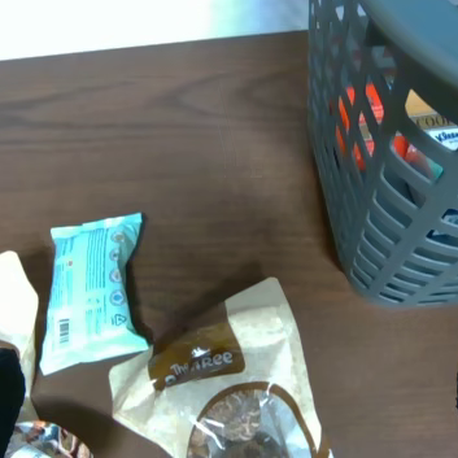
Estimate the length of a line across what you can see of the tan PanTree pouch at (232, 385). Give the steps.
Real size ≈ 14.1 cm
Opposite edges: (116, 417), (305, 366)
Size in pixels = √((305 − 116)² + (417 − 366)²) = 196 px
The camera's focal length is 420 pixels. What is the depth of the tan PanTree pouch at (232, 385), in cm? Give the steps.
Distance from the camera = focal length × real size ÷ size in pixels = 420 × 14.1 ÷ 196 = 30.2 cm
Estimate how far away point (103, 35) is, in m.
0.522
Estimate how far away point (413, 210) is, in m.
0.191
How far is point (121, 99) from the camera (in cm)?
49.2
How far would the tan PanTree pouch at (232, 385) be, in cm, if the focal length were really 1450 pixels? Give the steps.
Distance from the camera = focal length × real size ÷ size in pixels = 1450 × 14.1 ÷ 196 = 104.3 cm
